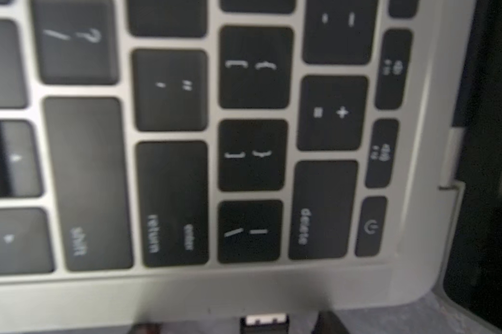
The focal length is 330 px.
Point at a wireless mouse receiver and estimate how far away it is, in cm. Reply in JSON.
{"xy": [264, 327], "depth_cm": 9.5}
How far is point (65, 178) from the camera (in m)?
0.071
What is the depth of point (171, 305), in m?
0.085
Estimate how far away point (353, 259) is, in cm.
8.7
